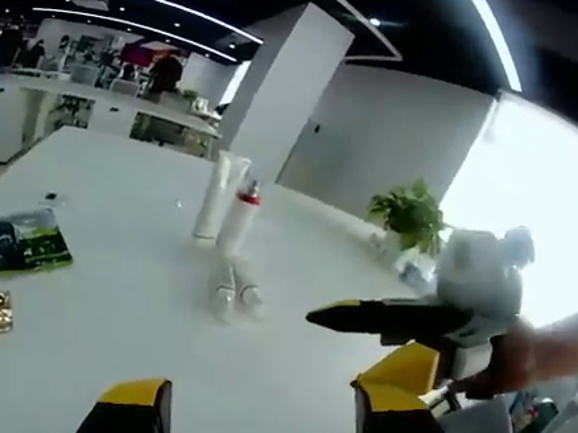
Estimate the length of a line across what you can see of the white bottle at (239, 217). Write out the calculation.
True span ~ 14.8 cm
Opposite edges: (223, 255), (256, 181)
Apparent span = sqrt((256 - 223)**2 + (255 - 181)**2) = 81 px
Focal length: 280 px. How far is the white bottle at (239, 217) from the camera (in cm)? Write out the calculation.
Distance = focal length * true span / apparent span = 280 * 14.8 / 81 = 51.2 cm
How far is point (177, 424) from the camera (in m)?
0.223
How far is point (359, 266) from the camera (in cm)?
88.3
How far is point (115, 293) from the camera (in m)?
0.323
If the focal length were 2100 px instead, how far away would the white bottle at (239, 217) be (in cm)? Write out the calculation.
Distance = focal length * true span / apparent span = 2100 * 14.8 / 81 = 383.7 cm
